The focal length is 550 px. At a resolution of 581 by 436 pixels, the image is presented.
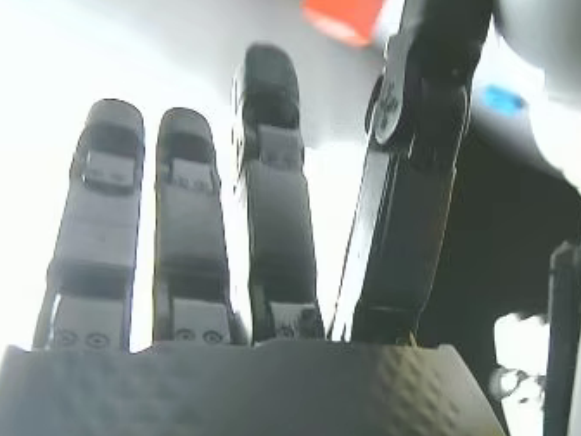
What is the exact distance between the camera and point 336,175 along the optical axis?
1.720ft

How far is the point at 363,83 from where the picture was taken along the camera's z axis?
1.645ft

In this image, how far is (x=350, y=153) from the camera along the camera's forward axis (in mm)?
523

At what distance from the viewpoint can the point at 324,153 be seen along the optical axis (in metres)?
0.503

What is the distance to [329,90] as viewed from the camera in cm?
47.8

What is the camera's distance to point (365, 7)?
311 mm

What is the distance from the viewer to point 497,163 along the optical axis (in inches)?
27.62
